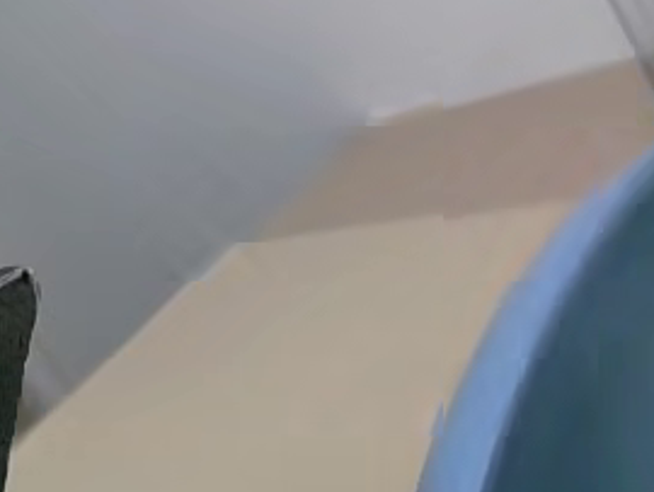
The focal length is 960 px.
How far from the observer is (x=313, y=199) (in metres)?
0.84

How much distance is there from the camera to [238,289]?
0.77 meters

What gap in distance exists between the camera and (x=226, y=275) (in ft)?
2.64

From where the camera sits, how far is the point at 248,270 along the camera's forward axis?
0.79 m

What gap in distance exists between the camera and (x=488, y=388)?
0.10m
